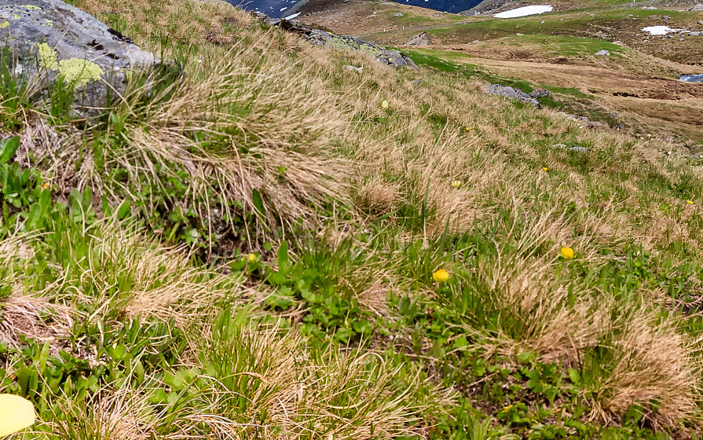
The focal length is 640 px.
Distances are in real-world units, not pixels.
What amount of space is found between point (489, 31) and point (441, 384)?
3131 inches

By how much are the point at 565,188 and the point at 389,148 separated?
292cm

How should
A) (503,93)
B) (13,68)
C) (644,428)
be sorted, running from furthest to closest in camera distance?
1. (503,93)
2. (13,68)
3. (644,428)

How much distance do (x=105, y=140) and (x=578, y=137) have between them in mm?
12722

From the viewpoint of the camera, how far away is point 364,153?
596 centimetres

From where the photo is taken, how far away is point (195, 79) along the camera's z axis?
514 centimetres

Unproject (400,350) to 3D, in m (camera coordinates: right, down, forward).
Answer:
(0.27, 0.70, 3.47)

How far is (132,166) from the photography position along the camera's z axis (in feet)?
13.7

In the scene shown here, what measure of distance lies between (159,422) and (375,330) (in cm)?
144

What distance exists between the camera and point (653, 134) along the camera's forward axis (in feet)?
75.9

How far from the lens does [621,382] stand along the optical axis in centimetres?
329

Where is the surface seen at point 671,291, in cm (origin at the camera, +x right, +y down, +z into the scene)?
(268, 59, 531)

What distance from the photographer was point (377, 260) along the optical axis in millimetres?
4026

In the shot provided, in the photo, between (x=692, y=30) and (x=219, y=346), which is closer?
(x=219, y=346)

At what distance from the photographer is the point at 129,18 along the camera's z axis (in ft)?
41.1

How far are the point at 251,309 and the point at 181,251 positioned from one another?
2.85ft

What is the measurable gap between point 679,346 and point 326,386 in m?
2.13

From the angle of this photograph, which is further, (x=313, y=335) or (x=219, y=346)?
(x=313, y=335)

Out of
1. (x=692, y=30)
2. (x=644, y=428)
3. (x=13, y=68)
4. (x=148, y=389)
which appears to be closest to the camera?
(x=148, y=389)

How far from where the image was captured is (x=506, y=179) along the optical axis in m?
7.21

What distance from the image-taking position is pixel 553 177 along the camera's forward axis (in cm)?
908

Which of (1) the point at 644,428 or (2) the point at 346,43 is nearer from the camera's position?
(1) the point at 644,428

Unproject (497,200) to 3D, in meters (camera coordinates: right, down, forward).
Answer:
(1.41, -0.19, 6.11)
